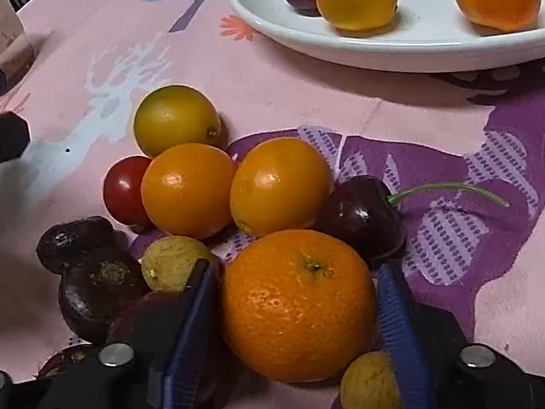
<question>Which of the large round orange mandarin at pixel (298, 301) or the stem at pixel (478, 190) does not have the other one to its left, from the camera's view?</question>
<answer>The large round orange mandarin</answer>
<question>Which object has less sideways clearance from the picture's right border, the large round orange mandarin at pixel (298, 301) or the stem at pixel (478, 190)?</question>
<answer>The stem</answer>
